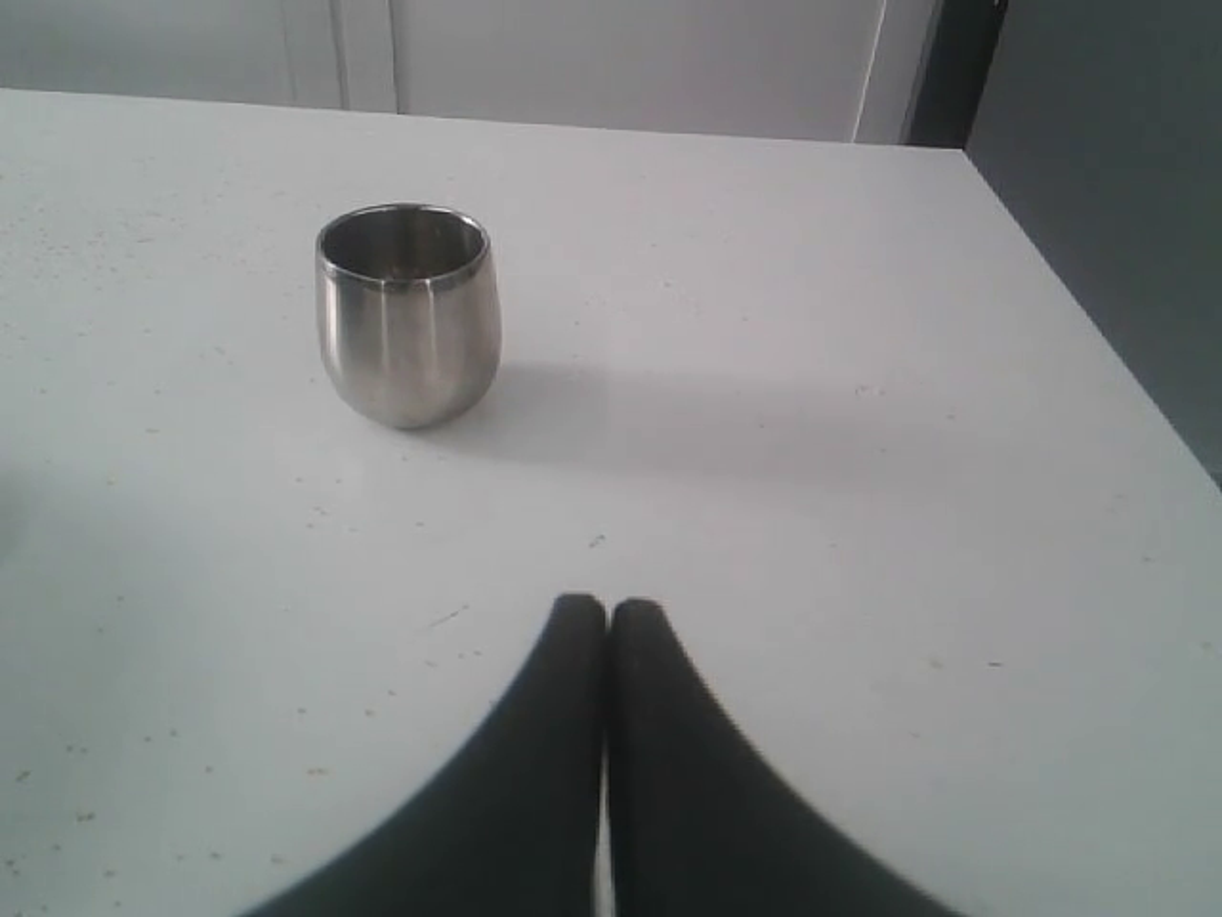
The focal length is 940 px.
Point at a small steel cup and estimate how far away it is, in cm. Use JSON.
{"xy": [409, 310], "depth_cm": 35.3}
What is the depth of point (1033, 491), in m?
0.388
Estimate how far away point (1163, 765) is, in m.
0.288
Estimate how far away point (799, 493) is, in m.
0.379
